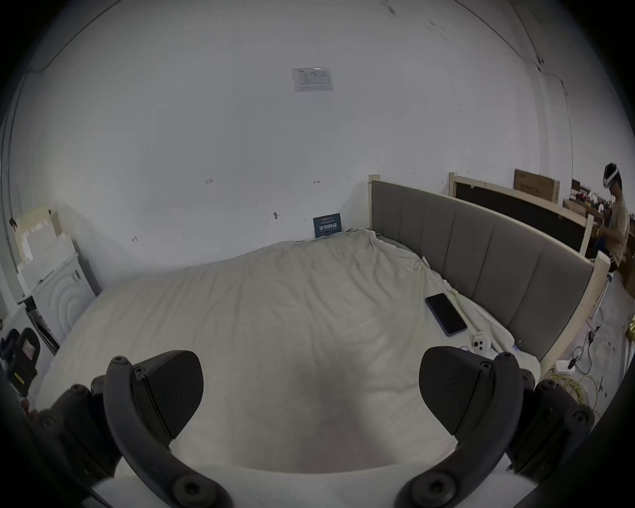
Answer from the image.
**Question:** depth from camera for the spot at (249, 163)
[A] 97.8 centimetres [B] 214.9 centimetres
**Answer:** A

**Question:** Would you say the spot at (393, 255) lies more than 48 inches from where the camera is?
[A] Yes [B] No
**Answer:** B

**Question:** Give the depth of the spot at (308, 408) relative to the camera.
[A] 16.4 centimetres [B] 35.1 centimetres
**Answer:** B

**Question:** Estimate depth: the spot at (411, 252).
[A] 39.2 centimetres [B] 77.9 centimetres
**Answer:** B

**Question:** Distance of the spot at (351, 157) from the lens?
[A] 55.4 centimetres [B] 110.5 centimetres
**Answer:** B

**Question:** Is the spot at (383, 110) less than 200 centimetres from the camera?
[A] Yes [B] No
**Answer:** A

